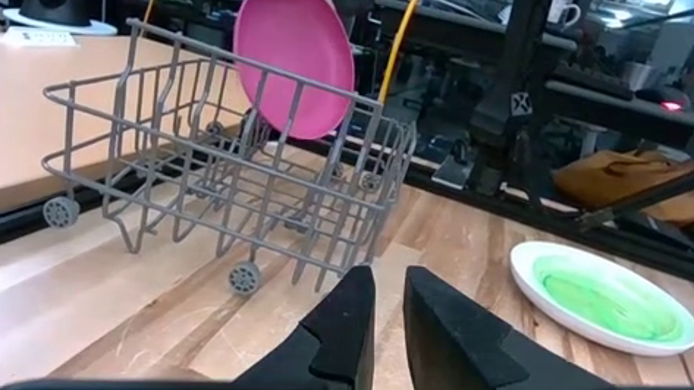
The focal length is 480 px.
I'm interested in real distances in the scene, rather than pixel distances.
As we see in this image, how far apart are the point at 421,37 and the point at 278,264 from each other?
2.805 feet

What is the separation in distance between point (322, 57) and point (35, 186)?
0.350m

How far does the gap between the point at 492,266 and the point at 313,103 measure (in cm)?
29.4

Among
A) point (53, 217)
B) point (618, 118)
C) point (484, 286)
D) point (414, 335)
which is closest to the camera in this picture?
point (414, 335)

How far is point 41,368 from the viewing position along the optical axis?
0.284 metres

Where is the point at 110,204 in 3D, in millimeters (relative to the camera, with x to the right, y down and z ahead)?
(-248, 10, 491)

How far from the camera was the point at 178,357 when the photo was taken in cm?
32.2

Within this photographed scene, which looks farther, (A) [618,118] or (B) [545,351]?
(A) [618,118]

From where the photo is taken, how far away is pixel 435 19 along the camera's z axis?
3.667ft

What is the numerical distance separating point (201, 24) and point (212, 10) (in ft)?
0.644

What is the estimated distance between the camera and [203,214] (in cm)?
51.6

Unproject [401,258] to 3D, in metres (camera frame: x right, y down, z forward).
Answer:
(0.062, 0.073, 0.545)

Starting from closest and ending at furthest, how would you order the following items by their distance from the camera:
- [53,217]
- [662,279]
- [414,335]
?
1. [414,335]
2. [53,217]
3. [662,279]

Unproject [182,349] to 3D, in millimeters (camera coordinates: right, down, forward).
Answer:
(-116, 109, 329)

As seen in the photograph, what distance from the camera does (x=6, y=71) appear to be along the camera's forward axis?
848 mm

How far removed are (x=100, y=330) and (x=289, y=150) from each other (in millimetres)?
525

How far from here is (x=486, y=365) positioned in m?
0.062

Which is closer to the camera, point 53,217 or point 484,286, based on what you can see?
point 53,217

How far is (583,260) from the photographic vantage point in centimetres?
61.2

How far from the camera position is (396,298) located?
465 millimetres

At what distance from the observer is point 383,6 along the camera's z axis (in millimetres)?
1164

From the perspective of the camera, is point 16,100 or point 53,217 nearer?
point 53,217

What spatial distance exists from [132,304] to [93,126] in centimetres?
41.6
